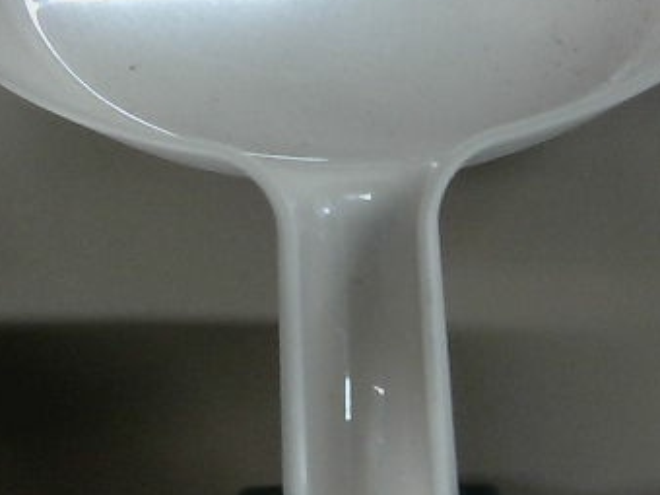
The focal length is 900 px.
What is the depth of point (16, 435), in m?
0.259
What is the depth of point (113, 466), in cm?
25.8
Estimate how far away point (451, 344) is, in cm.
25.7
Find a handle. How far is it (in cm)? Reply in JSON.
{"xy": [363, 344], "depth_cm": 16.4}
